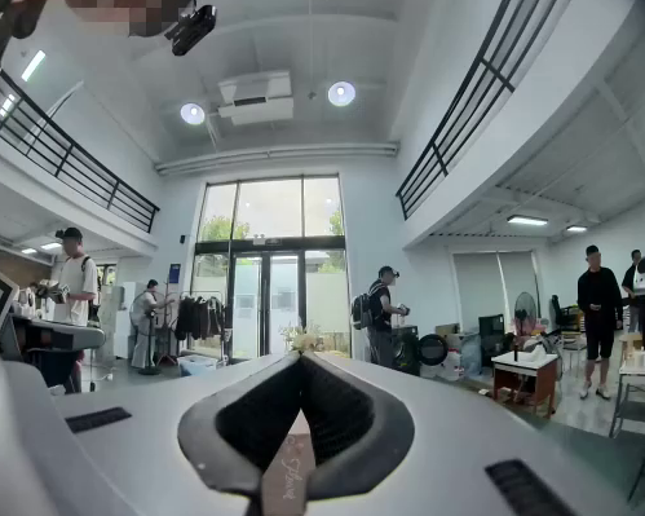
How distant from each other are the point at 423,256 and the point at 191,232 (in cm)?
508.4

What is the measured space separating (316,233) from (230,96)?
3.36 meters

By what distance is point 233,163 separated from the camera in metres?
4.14

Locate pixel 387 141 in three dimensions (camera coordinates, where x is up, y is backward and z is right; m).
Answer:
(2.752, -4.169, 1.579)

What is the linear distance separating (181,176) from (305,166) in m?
3.32

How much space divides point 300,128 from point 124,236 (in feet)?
15.58

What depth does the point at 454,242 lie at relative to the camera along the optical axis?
405.3 cm

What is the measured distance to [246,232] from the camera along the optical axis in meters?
4.18

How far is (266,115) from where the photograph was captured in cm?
345.4

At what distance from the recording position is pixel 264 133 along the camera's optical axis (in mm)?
4367

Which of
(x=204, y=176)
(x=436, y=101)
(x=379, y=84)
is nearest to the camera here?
(x=436, y=101)

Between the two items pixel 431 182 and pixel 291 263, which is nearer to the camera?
pixel 431 182

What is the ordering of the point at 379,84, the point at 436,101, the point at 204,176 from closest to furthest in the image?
the point at 436,101, the point at 379,84, the point at 204,176

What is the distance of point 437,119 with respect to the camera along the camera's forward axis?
257.7cm

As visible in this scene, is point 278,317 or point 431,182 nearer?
point 431,182

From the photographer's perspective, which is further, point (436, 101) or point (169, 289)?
point (169, 289)

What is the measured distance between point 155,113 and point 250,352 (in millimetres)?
6031

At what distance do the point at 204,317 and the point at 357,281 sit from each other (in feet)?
9.73

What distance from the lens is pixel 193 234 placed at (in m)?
3.83

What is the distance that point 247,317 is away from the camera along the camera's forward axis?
3.69 metres

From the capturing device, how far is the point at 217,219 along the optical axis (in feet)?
13.86

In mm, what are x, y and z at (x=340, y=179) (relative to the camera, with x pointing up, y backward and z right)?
(1854, -4407, 444)

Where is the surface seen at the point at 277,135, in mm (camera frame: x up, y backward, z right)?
(3122, -4358, -1097)
